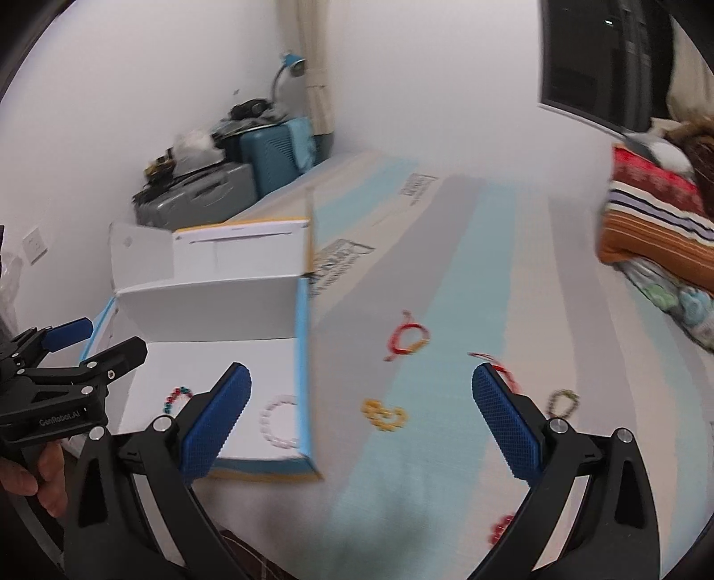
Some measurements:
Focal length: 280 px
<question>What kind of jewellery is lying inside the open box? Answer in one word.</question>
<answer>Bracelets</answer>
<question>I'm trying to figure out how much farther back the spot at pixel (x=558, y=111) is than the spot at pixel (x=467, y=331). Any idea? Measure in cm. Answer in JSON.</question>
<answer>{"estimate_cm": 29.5}</answer>
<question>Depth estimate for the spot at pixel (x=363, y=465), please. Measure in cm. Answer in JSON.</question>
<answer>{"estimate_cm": 27.3}</answer>
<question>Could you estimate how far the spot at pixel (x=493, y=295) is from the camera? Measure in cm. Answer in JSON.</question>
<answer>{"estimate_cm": 52.3}</answer>
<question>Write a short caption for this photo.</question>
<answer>Robot grippers over a striped bed</answer>
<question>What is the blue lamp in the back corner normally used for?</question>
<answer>It is used to give light.</answer>
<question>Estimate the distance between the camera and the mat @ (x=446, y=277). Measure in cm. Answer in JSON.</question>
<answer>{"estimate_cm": 56.9}</answer>
